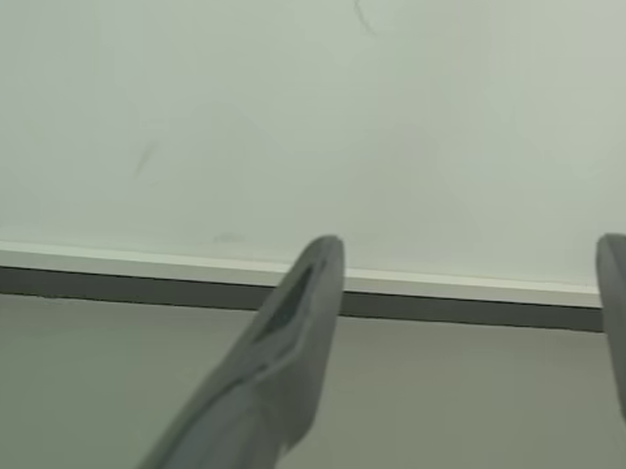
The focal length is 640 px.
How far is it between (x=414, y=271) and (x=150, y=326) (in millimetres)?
301

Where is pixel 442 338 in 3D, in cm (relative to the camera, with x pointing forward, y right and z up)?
(76.1, 15.8, -12.7)

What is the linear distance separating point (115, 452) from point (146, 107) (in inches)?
12.89

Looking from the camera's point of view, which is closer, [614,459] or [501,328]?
[614,459]

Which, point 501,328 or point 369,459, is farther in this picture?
point 501,328

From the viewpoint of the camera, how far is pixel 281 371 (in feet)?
0.288

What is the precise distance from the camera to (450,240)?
0.719 m

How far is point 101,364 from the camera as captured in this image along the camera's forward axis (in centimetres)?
71.4

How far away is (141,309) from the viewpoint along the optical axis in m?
0.780

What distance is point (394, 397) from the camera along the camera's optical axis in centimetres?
68.5

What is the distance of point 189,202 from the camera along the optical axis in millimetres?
718

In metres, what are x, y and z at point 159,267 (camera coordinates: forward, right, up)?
(0.752, -0.163, -0.037)

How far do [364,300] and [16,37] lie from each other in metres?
0.435

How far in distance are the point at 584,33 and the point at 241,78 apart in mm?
338

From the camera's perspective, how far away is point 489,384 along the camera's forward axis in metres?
0.701

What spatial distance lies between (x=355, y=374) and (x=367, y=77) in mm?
322

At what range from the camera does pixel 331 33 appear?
60.9 cm

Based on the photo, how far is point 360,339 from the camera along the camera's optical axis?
75.4 centimetres

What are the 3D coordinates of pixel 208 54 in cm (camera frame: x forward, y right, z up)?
(63.2, -9.5, 17.0)

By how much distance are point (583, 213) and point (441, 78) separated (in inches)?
9.20
